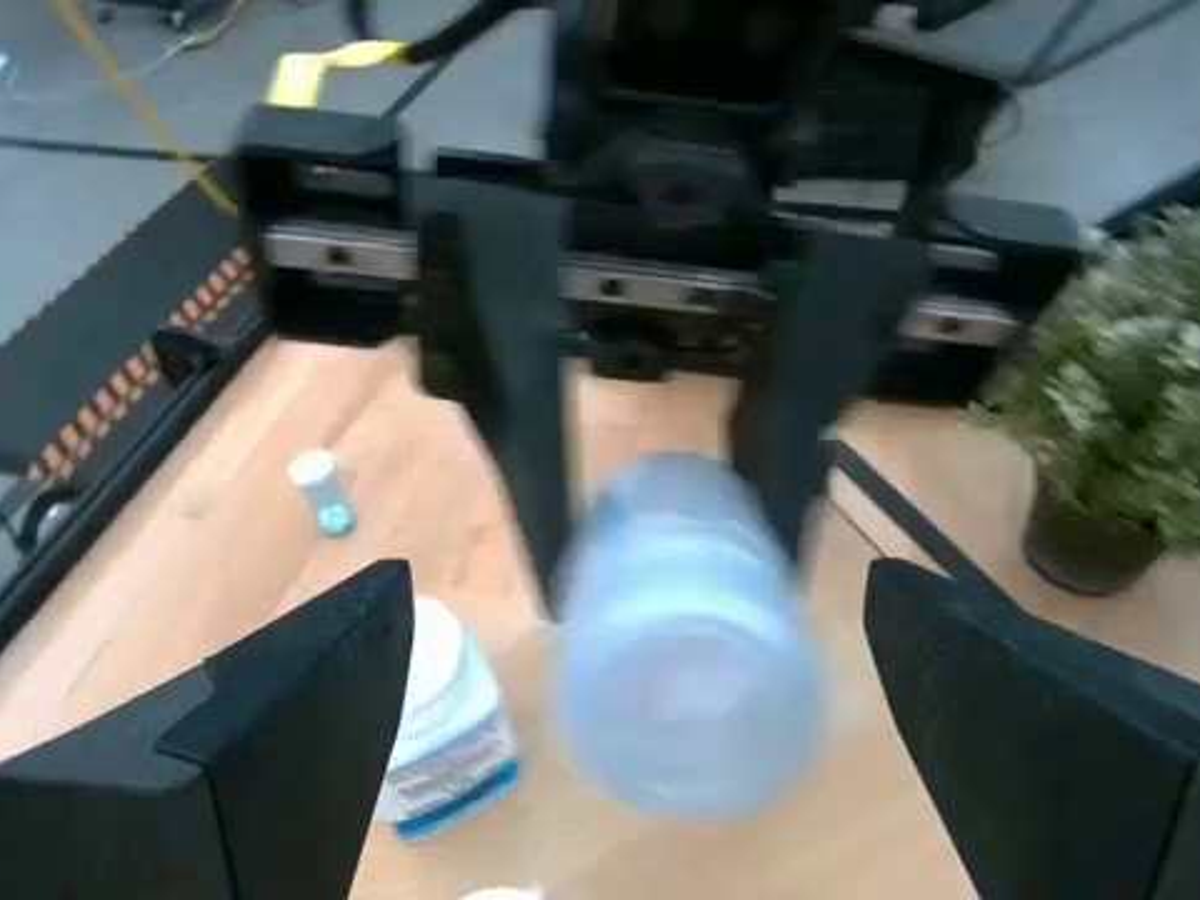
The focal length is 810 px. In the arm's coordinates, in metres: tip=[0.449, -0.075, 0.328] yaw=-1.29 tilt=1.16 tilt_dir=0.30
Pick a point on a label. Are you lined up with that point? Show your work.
Label: pixel (453, 771)
Going straight down, the gripper lands at: (638, 598)
Gap right in the picture ≈ -0.049 m
Gap up in the picture ≈ 0.045 m (as if seen from straight overhead; perspective puts the point's pixel below the landing spot)
Picture right, in the arm's axes = (cos(yaw), sin(yaw)) = (cos(-1.29), sin(-1.29)) = (0.277, -0.961)
Picture up, in the arm's axes = (-sin(yaw), cos(yaw)) = (0.961, 0.277)
Move = gap right × picture right + gap up × picture up = -0.049 × (0.277, -0.961) + 0.045 × (0.961, 0.277) = (0.030, 0.060) m
New position = tip + move = (0.449, -0.075) + (0.030, 0.060) = (0.479, -0.015) m
Length of the move = √(0.030² + 0.060²) = 0.067 m
Lined up (within 0.02 m)? 0.067 ≥ 0.02, so no
